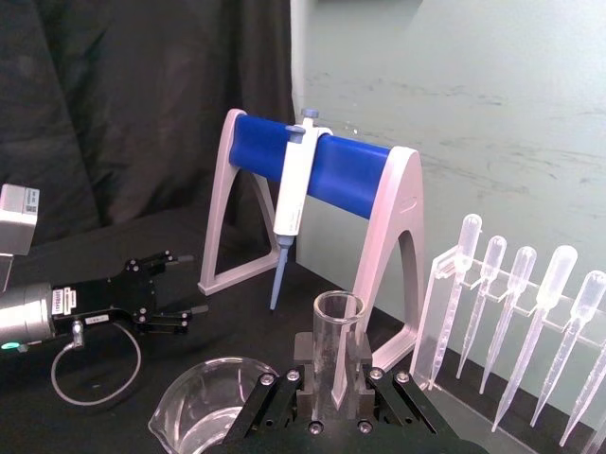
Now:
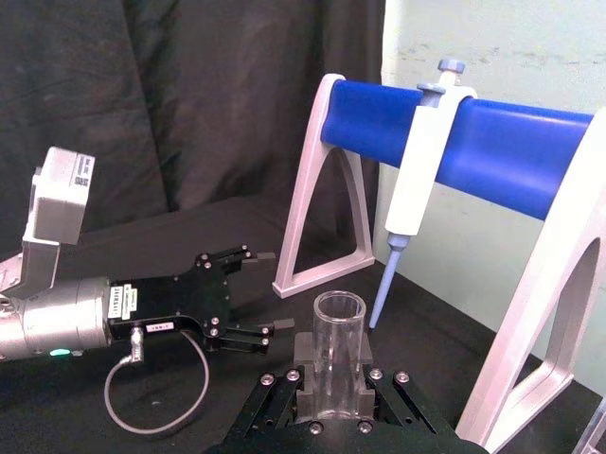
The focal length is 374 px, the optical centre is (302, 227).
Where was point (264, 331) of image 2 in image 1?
[184, 316]
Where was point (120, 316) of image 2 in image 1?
[62, 312]
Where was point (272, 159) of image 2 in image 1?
[199, 175]
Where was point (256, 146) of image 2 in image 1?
[183, 163]
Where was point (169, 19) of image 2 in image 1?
[93, 53]
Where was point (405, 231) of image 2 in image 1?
[289, 232]
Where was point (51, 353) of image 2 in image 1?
[3, 346]
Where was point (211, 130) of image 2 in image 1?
[139, 151]
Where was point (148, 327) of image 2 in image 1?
[86, 320]
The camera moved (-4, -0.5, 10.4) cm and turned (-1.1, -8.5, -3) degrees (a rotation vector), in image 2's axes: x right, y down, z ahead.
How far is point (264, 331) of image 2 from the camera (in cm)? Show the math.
In image 1: (184, 316)
Lens distortion: small
Corrected for the turn = (184, 316) rotated by (1.1, 8.5, 3) degrees = (239, 301)
Disparity in y = 301 − 331 = -30 px
Pixels from centre = 301 − 227 = 74 px
Depth = (focal length × move down − pixels from centre × move ahead) / disparity = (374 × (-0.5) − 74 × 10.4) / (-30) = (-187 − 769.6) / (-30) = -956.6 / (-30) = 31.9 cm
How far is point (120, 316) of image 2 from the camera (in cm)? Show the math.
In image 1: (62, 312)
Lens distortion: small
Corrected for the turn = (62, 312) rotated by (1.1, 8.5, 3) degrees = (131, 288)
Disparity in y = 288 − 316 = -28 px
Pixels from centre = 288 − 227 = 61 px
Depth = (focal length × move down − pixels from centre × move ahead) / disparity = (374 × (-0.5) − 61 × 10.4) / (-28) = (-187 − 634.4) / (-28) = -821.4 / (-28) = 29.3 cm
